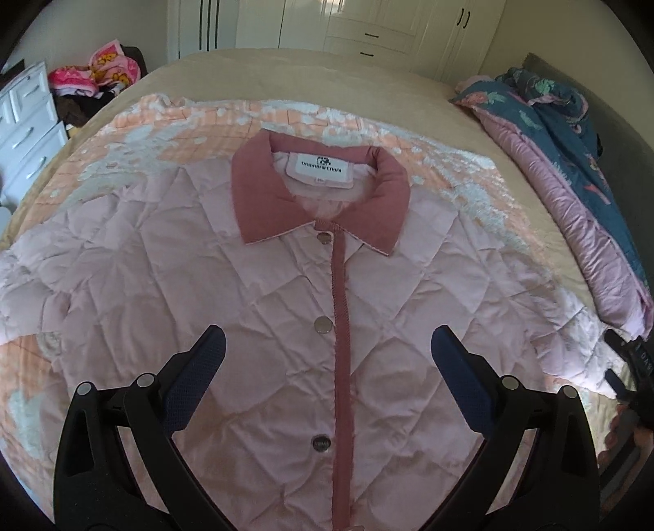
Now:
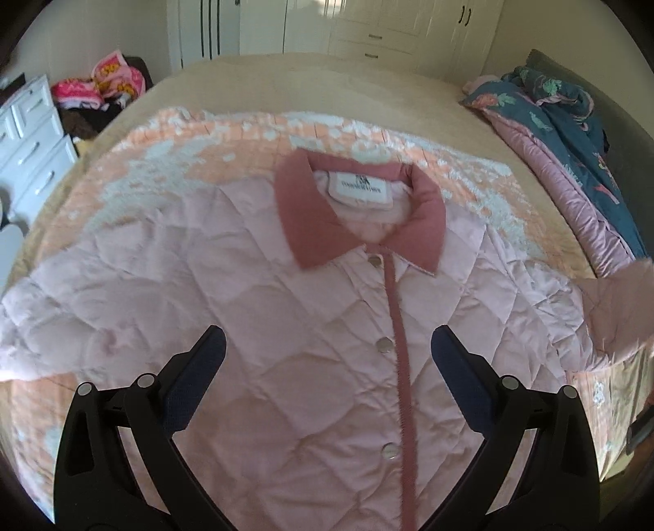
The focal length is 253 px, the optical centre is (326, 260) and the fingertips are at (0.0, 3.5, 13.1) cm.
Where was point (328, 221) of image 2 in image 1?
[280, 198]
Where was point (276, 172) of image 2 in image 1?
[237, 152]
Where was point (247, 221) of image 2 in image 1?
[201, 196]
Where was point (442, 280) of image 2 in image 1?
[399, 261]
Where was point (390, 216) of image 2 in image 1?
[349, 195]
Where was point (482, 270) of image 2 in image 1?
[447, 254]
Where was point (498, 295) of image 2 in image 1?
[466, 281]
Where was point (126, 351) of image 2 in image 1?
[77, 314]
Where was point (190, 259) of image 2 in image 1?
[144, 230]
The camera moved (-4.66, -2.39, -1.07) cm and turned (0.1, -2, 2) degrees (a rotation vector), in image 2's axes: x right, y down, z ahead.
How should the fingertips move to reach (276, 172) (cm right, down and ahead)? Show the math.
Same point in image 1: (237, 152)
Lens distortion: too large to triangulate
Estimated depth ≈ 30.9 cm
Right of the camera ≈ -6.5 cm
Down from the camera ≈ -11.3 cm
Offset = (right, down, depth) − fingertips = (-6.5, -11.3, 30.9) − (0.0, 3.5, 13.1) = (-6.5, -14.8, 17.8) cm
Between the fingers? no
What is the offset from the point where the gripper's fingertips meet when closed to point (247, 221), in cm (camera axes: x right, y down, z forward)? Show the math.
Same point in image 1: (201, 196)
Lens distortion: too large to triangulate
Estimated depth ≈ 27.0 cm
Right of the camera ≈ -8.9 cm
Down from the camera ≈ -4.3 cm
Offset = (right, down, depth) − fingertips = (-8.9, -4.3, 27.0) − (0.0, 3.5, 13.1) = (-8.9, -7.8, 13.9) cm
Between the fingers? no
